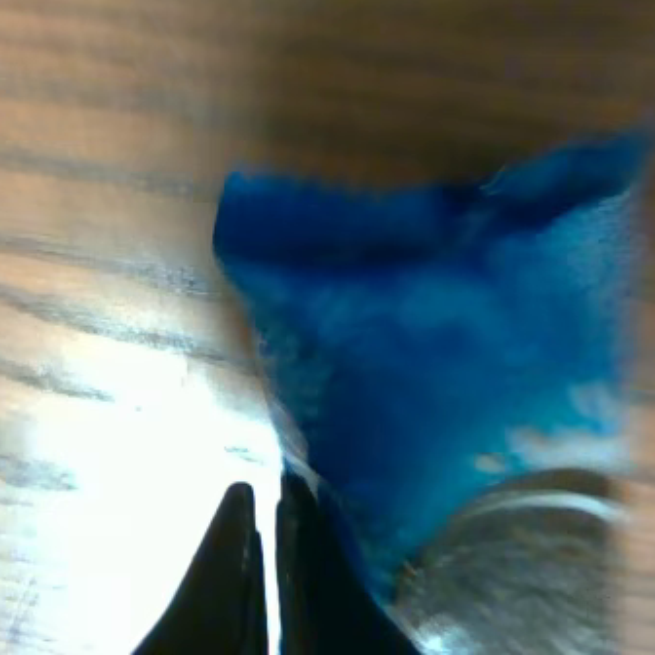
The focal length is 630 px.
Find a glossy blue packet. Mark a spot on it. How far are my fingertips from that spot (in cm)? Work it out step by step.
Where the fingertips would meet: at (248, 533), depth ≈ 9.5 cm
Glossy blue packet: at (435, 295), depth ≈ 10.3 cm
Forward = object depth − fingertip depth = 10.3 − 9.5 = 0.8 cm
Right of the fingertips ≈ 3.1 cm
Down from the fingertips ≈ -3.6 cm
Total distance = √(forward² + right² + down²) = √(0.8² + 3.1² + (-3.6)²) = 4.8 cm
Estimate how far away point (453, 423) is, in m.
0.108
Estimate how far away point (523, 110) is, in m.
0.098
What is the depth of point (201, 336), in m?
0.113
